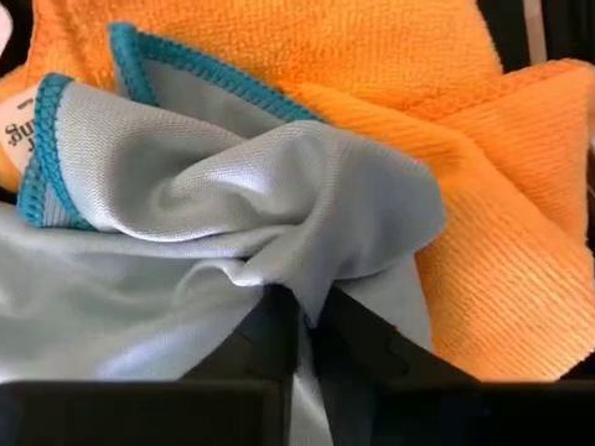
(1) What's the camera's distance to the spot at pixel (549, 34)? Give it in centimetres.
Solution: roughly 13.5 centimetres
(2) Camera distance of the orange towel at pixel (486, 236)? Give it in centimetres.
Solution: roughly 11.0 centimetres
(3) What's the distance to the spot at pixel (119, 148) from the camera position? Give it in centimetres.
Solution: roughly 10.0 centimetres
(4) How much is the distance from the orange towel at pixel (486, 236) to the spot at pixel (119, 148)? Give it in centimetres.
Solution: roughly 9.9 centimetres
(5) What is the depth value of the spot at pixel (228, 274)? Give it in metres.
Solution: roughly 0.105 metres
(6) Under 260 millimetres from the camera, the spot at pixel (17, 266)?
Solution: yep
